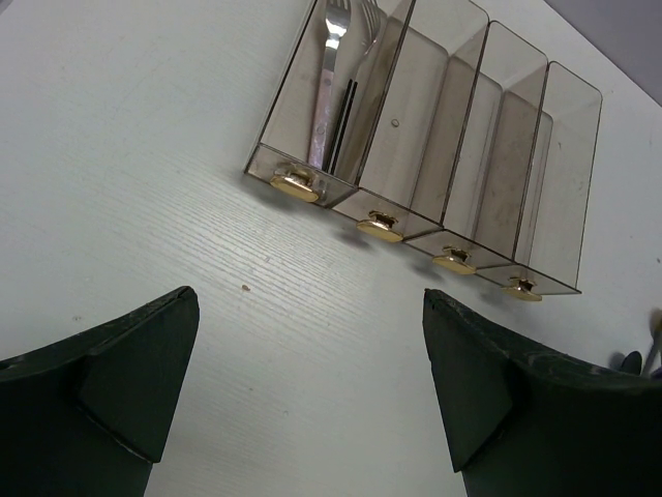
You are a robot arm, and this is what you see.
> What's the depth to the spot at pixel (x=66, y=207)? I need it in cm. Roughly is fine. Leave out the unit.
29
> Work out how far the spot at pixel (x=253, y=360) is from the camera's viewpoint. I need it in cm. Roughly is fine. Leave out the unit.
32
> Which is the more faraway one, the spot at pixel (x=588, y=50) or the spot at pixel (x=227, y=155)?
spot at pixel (x=588, y=50)
